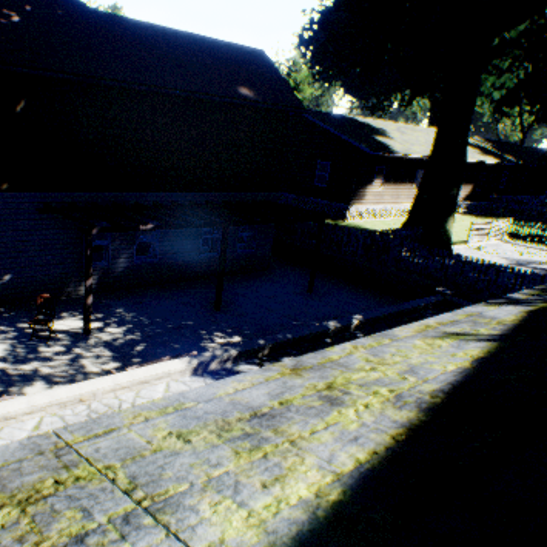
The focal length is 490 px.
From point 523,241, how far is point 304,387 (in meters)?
32.5

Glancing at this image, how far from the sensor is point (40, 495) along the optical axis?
6.49 feet

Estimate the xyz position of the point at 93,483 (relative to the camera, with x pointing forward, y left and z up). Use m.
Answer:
(2.10, 0.82, -0.96)

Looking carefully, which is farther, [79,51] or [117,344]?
[79,51]

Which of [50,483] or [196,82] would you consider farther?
[196,82]

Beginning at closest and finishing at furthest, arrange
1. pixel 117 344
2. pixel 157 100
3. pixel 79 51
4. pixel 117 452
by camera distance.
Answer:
pixel 117 452 < pixel 117 344 < pixel 79 51 < pixel 157 100

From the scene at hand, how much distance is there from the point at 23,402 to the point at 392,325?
33.5 ft

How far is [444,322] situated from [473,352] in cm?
111

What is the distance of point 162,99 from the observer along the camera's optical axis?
16.6 m

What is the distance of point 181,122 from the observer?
56.9 feet

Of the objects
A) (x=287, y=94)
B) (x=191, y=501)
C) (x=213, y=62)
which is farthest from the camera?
(x=287, y=94)

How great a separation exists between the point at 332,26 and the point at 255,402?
3156cm

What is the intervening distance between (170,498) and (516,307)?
5364 mm

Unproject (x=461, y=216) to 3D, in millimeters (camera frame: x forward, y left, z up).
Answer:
(43893, -15067, 4521)

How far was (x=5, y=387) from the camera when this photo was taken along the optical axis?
9920mm

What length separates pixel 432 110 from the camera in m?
76.1

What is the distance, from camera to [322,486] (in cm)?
217

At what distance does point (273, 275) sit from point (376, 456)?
19.7m

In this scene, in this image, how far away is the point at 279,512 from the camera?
1.96 metres

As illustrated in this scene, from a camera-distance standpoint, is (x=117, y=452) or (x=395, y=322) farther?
(x=395, y=322)

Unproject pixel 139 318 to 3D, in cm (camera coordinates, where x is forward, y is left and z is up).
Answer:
(1495, 423, -142)

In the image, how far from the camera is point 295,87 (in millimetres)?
55304

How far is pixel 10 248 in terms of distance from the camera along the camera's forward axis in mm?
14036
